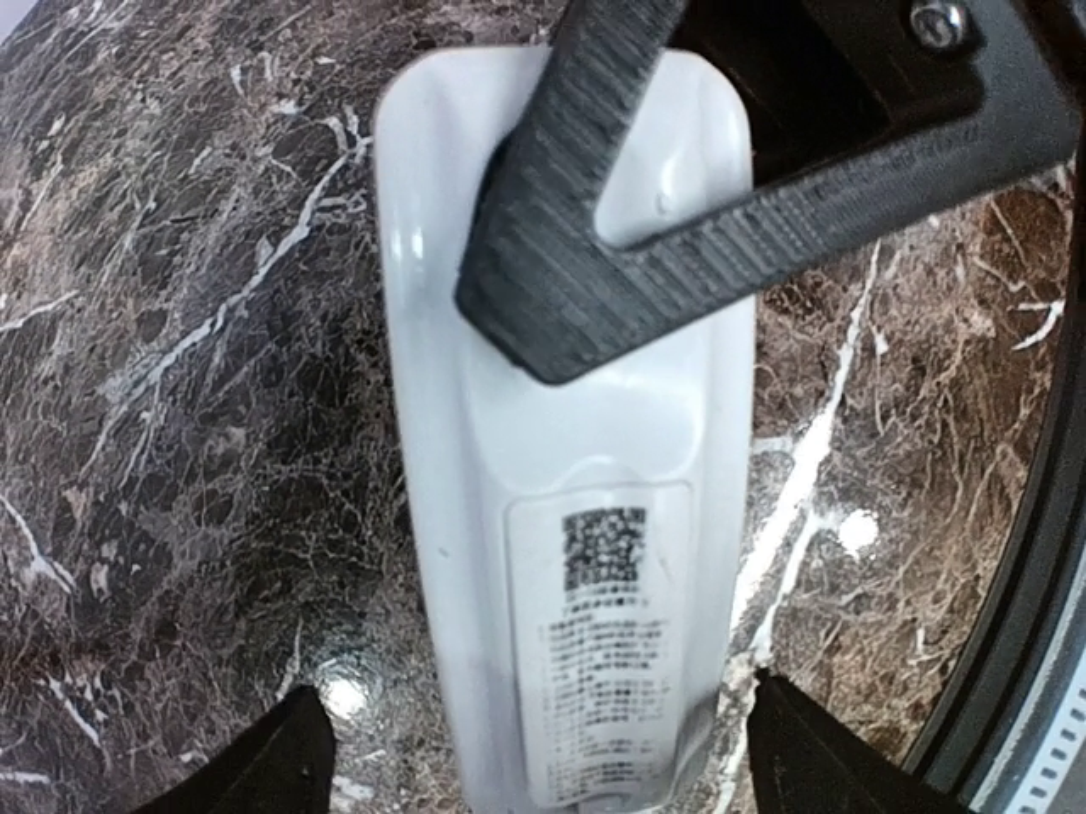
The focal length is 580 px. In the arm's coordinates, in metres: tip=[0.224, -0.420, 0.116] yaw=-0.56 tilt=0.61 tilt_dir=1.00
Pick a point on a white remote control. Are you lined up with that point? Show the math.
White remote control: at (577, 511)
Spot straight below the gripper: (542, 717)
Offset right in the image ≈ 0.004 m
Offset up in the image ≈ 0.037 m
Image right, in the arm's axes = (cos(yaw), sin(yaw)) = (cos(-0.56), sin(-0.56)) = (0.847, -0.531)
Image up, in the arm's axes = (-sin(yaw), cos(yaw)) = (0.531, 0.847)
Move = offset right · image right + offset up · image up = 0.004 · (0.847, -0.531) + 0.037 · (0.531, 0.847) = (0.023, 0.029) m
Target = tip + move = (0.224, -0.420) + (0.023, 0.029) = (0.247, -0.391) m
Distance to move = √(0.023² + 0.029²) = 0.037 m
Lined up (within 0.02 m)? 0.037 ≥ 0.02, so no
